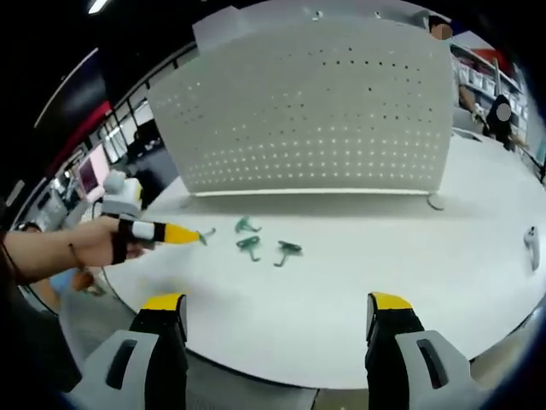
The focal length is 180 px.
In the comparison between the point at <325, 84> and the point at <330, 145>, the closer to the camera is the point at <325, 84>.
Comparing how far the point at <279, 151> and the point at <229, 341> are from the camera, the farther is the point at <279, 151>.
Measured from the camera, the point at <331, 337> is 18.4 centimetres away.
